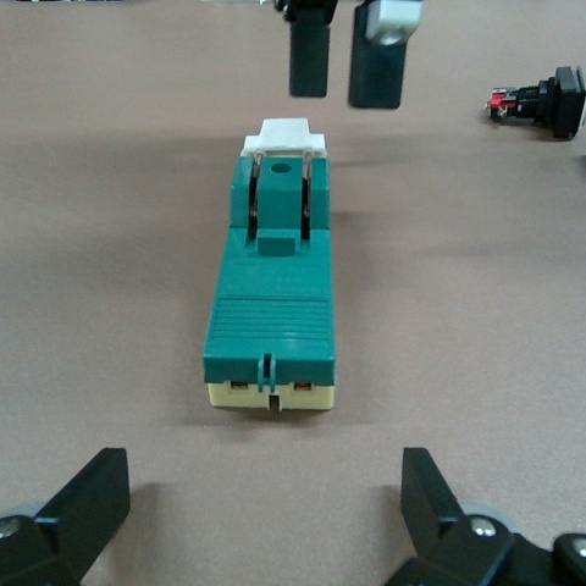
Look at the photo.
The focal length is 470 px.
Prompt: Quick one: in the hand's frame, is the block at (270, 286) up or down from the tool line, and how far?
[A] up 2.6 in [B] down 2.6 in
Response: [A] up 2.6 in

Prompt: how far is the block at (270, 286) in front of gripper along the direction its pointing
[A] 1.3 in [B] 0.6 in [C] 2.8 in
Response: [B] 0.6 in

